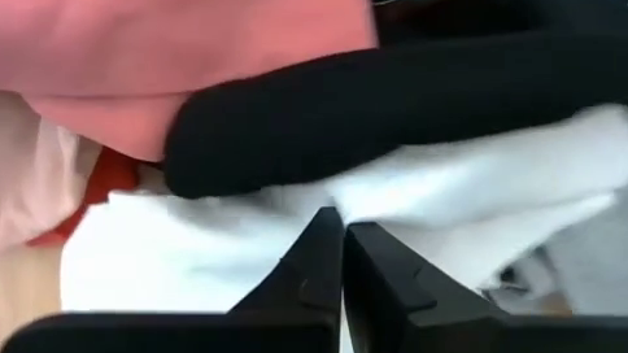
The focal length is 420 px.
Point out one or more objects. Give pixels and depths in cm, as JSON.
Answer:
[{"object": "white garment", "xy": [472, 173], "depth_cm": 12.4}]

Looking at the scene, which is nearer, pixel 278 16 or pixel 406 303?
pixel 406 303

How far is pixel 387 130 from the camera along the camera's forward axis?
12.4cm

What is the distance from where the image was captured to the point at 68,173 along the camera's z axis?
16.6cm

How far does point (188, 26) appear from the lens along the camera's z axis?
13.9 cm

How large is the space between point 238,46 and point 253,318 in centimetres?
12.4

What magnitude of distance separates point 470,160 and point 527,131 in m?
0.02

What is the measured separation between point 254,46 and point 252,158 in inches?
1.67

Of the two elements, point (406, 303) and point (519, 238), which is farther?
point (519, 238)

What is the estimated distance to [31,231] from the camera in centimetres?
17.4

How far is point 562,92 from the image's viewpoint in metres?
0.13

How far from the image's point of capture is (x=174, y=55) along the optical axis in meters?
0.14

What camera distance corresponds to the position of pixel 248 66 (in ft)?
0.48

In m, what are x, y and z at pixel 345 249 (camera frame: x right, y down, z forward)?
(0.007, 0.015, 0.089)

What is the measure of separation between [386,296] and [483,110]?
0.08m

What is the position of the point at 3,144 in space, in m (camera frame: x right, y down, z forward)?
(-0.128, -0.013, 0.167)

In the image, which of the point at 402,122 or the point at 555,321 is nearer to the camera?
the point at 555,321

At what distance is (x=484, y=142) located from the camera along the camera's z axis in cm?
12.7
